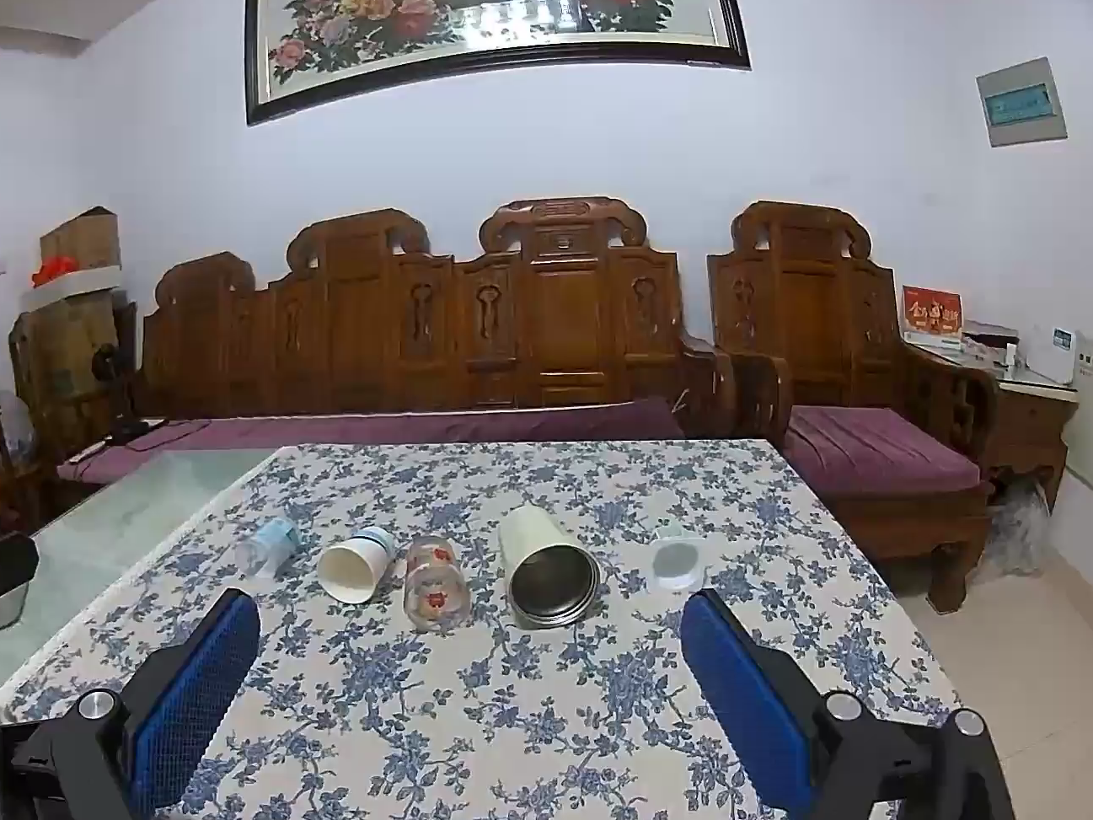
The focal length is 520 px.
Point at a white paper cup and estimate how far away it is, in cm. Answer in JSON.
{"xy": [353, 565], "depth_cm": 54.3}
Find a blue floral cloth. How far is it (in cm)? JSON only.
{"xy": [494, 782], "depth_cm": 32.3}
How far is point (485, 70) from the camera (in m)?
1.375
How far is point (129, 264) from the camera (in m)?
1.889
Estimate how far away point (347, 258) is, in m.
1.663
